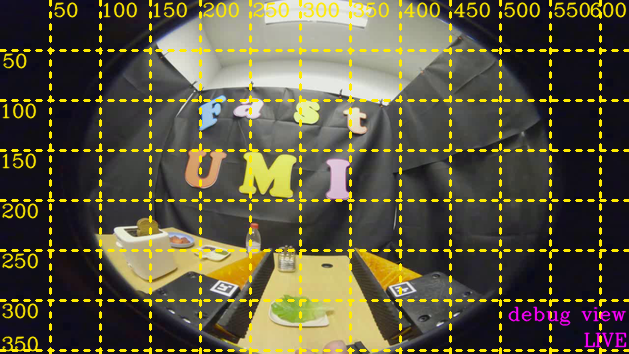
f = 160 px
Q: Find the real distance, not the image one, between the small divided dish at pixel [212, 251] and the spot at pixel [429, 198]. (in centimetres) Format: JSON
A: {"value_cm": 115.2}
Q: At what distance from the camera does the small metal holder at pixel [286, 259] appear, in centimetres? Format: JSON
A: {"value_cm": 55.1}
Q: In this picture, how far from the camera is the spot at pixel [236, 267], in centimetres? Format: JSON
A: {"value_cm": 9.4}
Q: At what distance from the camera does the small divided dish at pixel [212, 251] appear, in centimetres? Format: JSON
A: {"value_cm": 53.7}
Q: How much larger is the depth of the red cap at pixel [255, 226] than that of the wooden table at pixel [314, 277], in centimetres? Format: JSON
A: {"value_cm": 8.0}
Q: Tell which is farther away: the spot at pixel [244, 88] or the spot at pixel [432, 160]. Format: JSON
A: {"value": "spot at pixel [244, 88]"}
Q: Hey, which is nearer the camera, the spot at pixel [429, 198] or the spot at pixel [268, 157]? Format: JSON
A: {"value": "spot at pixel [429, 198]"}
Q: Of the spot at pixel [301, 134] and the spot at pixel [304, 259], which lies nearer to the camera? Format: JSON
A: {"value": "spot at pixel [304, 259]"}
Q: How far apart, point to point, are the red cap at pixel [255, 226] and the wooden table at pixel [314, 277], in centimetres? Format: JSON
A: {"value_cm": 33.3}
